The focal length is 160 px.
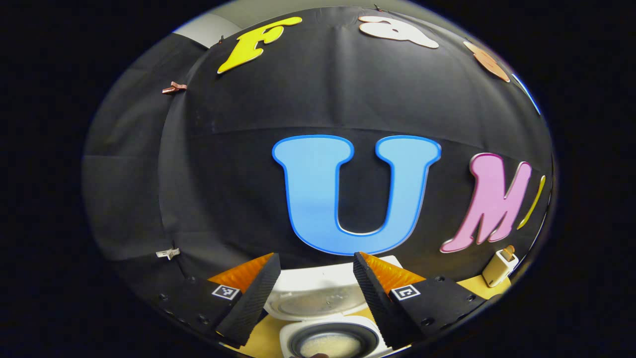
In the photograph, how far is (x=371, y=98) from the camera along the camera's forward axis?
25.5cm

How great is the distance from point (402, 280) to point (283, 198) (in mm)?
316

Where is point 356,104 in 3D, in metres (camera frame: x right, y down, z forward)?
(0.075, -0.174, 0.267)

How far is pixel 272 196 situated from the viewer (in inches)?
14.54

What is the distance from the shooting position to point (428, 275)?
13.43 inches

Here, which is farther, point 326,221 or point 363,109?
point 326,221

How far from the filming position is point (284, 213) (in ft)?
1.223

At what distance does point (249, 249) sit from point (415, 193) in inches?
20.31

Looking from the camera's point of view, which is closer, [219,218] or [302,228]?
[302,228]

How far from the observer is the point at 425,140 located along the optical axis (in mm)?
245

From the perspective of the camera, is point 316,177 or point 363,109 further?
point 316,177

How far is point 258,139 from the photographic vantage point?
338 mm

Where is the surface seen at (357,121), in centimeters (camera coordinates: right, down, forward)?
(7.6, -13.4, 27.6)

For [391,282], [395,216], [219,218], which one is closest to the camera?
[391,282]

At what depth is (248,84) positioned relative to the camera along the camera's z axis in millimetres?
305

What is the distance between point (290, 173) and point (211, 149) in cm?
26.9

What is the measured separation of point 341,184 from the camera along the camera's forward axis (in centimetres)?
31.8

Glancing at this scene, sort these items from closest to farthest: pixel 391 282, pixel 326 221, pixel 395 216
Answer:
pixel 391 282 < pixel 395 216 < pixel 326 221

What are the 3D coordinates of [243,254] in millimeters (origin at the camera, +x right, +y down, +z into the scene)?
(-267, 291, 477)

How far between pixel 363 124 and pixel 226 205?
0.443 meters

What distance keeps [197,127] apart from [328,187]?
44.8 cm

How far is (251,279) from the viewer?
0.086 meters

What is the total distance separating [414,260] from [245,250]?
1.750ft
